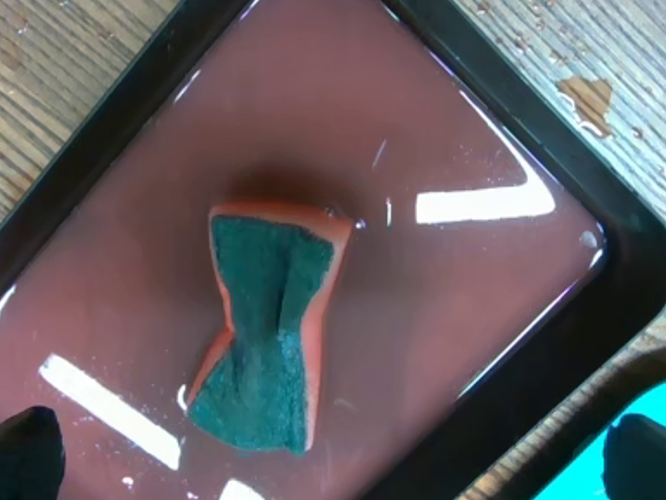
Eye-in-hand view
At what distance from the camera does the sponge at <268, 329> appear (cm)? A rough figure will do. Just the number.
21
What's the z-distance of pixel <222, 187> from the camera (cm)? A rough figure will do. Just the number.
22
Is pixel <646, 127> out past 13 cm from the camera? (yes/no)
Yes
I want to know how far pixel <459, 246> is from the camera. Give it in cm. A rough figure will do. Just the number.
23
Please compute the straight-line distance between pixel <92, 147> and the sponge at <268, 329>. Give it in cm. A rough figure will do. Just the number.
9
